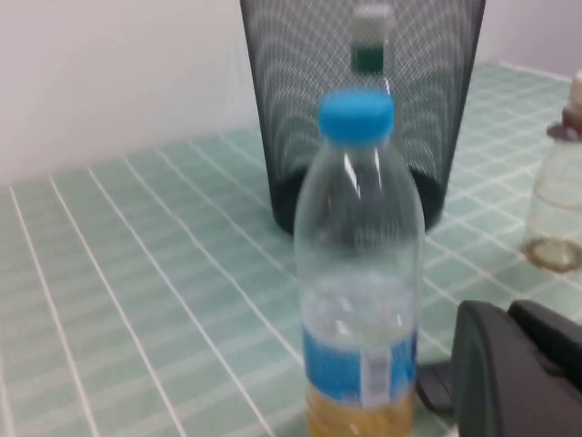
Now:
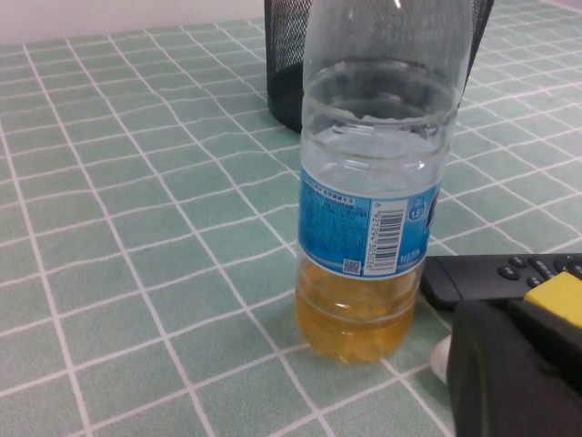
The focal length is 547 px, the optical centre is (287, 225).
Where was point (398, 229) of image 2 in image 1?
[385, 370]
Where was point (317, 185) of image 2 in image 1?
[313, 338]
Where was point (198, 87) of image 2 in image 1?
[210, 204]
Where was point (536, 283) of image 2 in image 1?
hidden
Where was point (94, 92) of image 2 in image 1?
[118, 220]
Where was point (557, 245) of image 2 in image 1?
hidden
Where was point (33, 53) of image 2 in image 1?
[60, 186]
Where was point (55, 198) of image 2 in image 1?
[94, 335]
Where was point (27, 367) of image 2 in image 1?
out of view
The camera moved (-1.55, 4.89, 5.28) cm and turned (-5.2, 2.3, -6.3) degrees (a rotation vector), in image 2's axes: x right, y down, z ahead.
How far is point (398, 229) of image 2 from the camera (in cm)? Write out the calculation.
In image 1: (385, 370)
Lens distortion: small
Corrected for the turn = (385, 370) rotated by (5.2, -2.3, 6.3) degrees = (347, 326)
Shift in y = 326 - 229 = 97 px
Pixels from centre = 326 - 225 = 101 px
Depth = (focal length × move down - pixels from centre × move ahead) / shift = (547 × 4.89 - 101 × 5.28) / 97 = (2674.83 - 533.28) / 97 = 2141.55 / 97 = 22.1 cm
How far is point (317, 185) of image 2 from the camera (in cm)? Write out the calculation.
In image 1: (313, 338)
Lens distortion: small
Corrected for the turn = (313, 338) rotated by (5.2, -2.3, 6.3) degrees = (281, 288)
Shift in y = 288 - 185 = 103 px
Pixels from centre = 288 - 225 = 63 px
Depth = (focal length × move down - pixels from centre × move ahead) / shift = (547 × 4.89 - 63 × 5.28) / 103 = (2674.83 - 332.64) / 103 = 2342.19 / 103 = 22.7 cm
